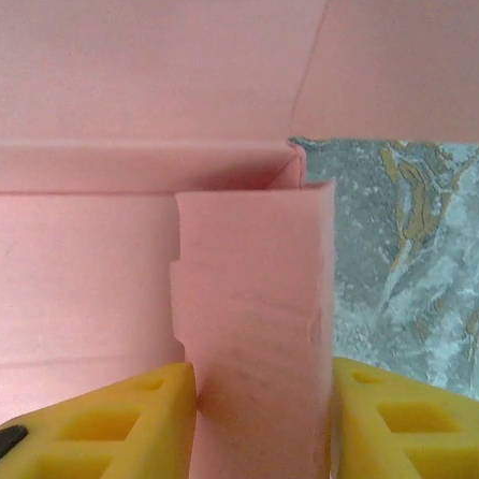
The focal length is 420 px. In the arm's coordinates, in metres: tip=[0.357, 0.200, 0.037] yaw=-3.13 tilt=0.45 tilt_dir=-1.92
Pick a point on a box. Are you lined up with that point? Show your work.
Box: at (61, 183)
Going straight down, the gripper lands at: (259, 380)
Offset right in the image ≈ -0.044 m
Offset up in the image ≈ 0.045 m
Image right, in the arm's axes = (cos(yaw), sin(yaw)) = (cos(-3.13), sin(-3.13)) = (-1.000, -0.012)
Image up, in the arm's axes = (-sin(yaw), cos(yaw)) = (0.012, -1.000)
Move = offset right * image right + offset up * image up = -0.044 * (-1.000, -0.012) + 0.045 * (0.012, -1.000) = (0.045, -0.044) m
Target = tip + move = (0.357, 0.200) + (0.045, -0.044) = (0.402, 0.156) m
Length of the move = sqrt(0.045^2 + (-0.044)^2) = 0.063 m
Lined up (within 0.02 m)? 0.063 >= 0.02, so no
